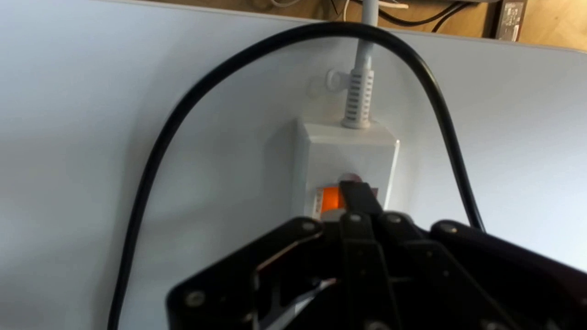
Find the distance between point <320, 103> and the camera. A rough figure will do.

From where the picture was taken, point <320, 103> is about 19cm away.

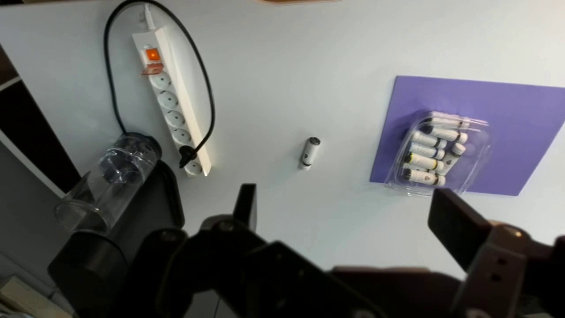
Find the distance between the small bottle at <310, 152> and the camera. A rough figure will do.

From where the picture was taken, the small bottle at <310, 152> is about 69cm away.

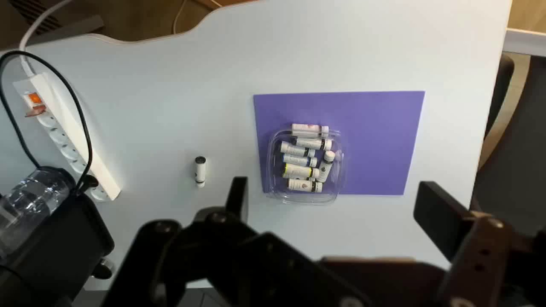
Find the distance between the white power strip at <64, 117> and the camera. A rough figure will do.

From where the picture was taken, the white power strip at <64, 117> is about 67cm away.

